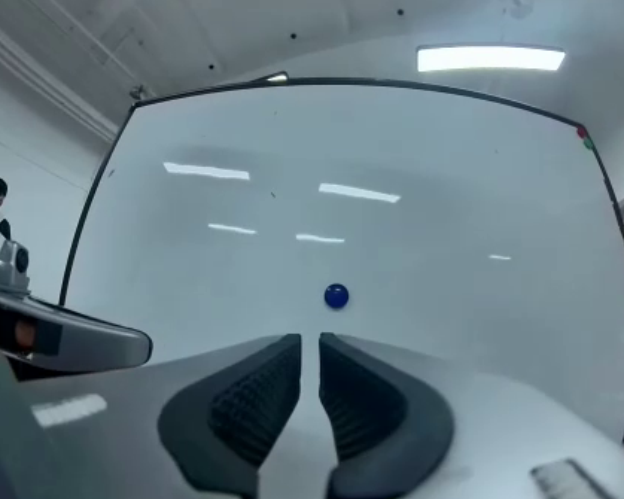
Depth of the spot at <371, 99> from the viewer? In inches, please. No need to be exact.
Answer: Somewhere near 14 in.
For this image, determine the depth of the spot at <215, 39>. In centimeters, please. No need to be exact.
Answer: 165 cm, roughly.
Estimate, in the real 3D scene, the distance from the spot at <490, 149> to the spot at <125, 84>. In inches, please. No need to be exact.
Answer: Straight line: 127 in.
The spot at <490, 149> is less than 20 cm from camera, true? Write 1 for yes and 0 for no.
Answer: 0
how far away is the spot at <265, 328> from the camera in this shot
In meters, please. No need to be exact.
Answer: Approximately 0.28 m.
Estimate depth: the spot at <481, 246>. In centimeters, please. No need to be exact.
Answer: Estimated at 28 cm.
